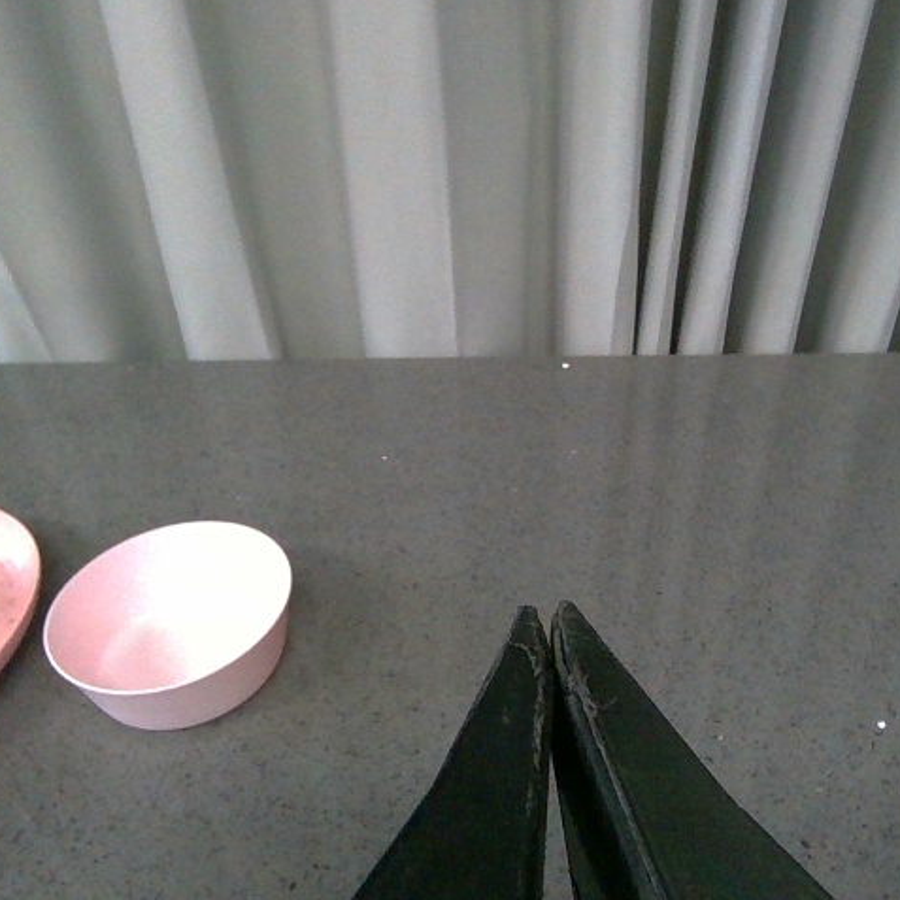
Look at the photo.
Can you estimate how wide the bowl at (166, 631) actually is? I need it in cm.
12.0 centimetres

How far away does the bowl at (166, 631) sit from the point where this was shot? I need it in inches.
16.4 inches

